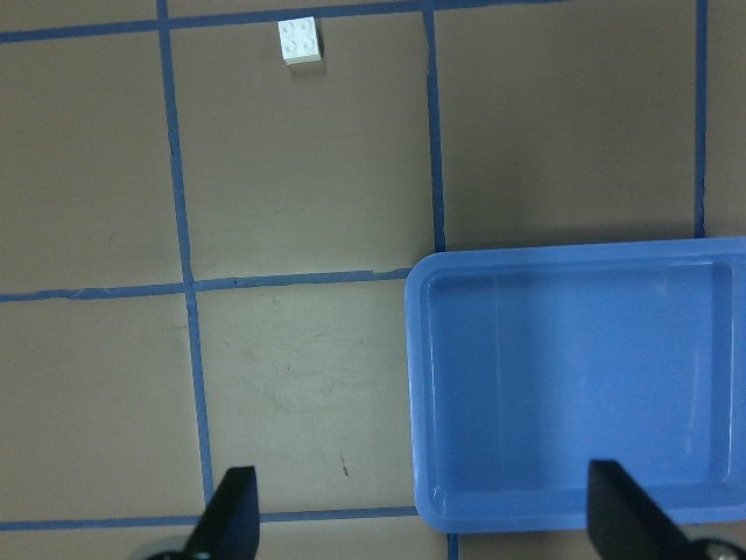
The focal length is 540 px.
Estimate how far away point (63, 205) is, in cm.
50.9
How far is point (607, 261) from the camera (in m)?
0.500
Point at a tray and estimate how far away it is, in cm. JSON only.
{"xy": [555, 358], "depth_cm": 51.4}
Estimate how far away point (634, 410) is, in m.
0.519
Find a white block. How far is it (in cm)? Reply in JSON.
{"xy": [298, 40], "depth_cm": 47.0}
